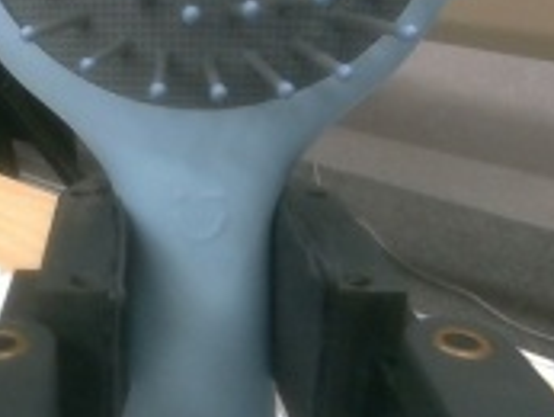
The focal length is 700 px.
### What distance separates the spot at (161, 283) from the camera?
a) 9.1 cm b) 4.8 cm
a

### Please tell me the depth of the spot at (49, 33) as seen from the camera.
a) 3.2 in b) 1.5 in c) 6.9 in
a

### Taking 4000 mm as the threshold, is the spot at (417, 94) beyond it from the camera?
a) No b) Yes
a

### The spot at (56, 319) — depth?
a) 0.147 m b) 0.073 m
b

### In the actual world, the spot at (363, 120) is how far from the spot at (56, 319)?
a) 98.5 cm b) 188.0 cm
b

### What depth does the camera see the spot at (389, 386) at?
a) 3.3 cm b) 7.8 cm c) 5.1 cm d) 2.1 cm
b

